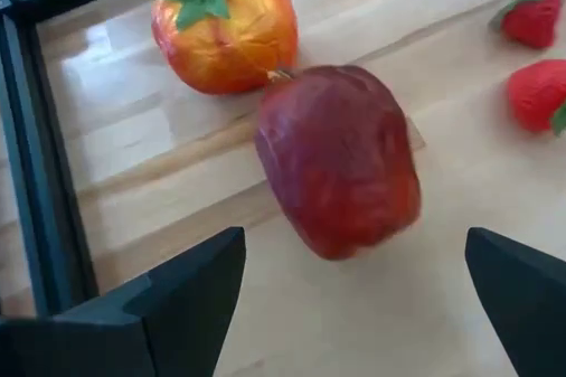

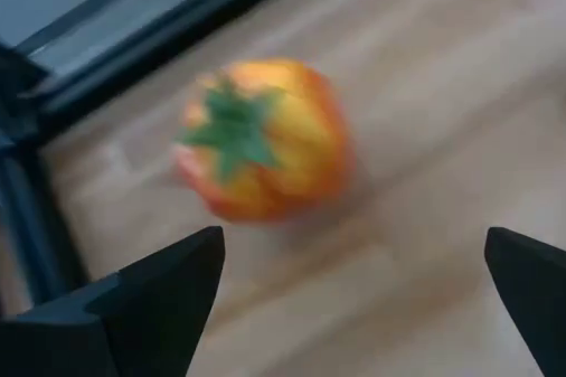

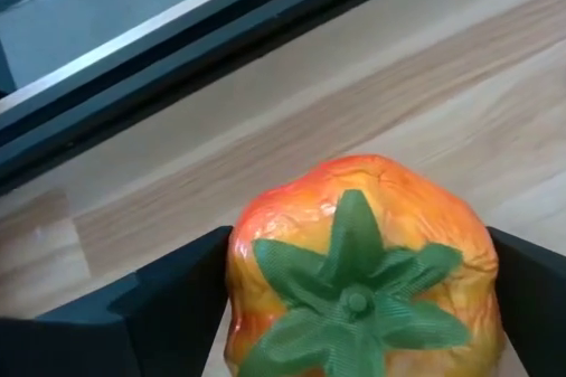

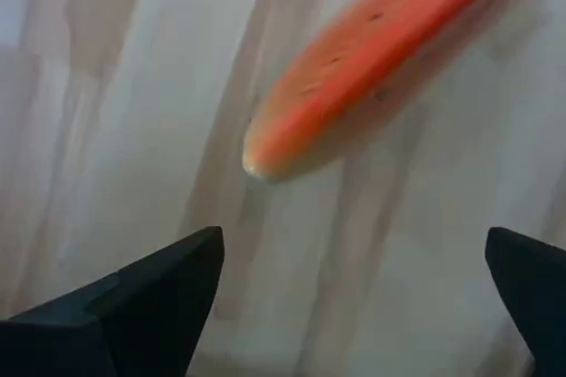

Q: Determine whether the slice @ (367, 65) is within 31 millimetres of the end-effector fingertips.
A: No
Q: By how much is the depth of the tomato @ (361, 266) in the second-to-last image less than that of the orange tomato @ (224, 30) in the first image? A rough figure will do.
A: 108 millimetres
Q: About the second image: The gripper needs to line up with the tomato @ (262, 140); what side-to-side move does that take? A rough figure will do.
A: Left: 34 millimetres
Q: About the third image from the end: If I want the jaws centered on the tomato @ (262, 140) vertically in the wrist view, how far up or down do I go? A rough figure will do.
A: Up: 22 millimetres
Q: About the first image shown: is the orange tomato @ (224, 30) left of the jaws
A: Yes
